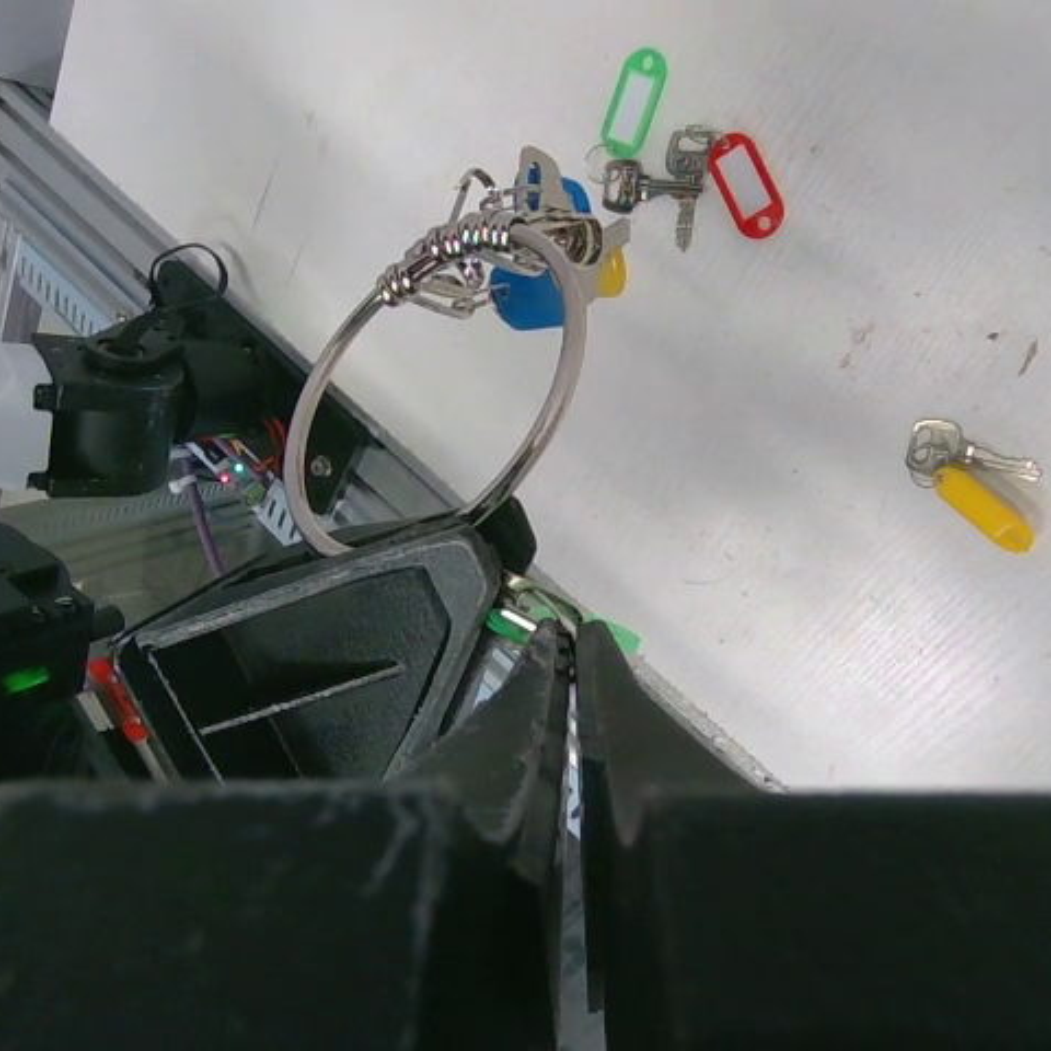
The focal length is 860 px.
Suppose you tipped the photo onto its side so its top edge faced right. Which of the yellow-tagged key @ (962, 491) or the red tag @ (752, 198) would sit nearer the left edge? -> the yellow-tagged key
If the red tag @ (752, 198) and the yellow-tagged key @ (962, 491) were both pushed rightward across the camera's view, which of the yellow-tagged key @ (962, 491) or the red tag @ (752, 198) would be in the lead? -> the yellow-tagged key
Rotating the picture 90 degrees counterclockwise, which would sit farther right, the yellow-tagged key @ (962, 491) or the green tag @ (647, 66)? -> the yellow-tagged key
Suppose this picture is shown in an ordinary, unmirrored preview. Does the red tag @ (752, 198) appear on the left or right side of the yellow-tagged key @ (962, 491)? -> left
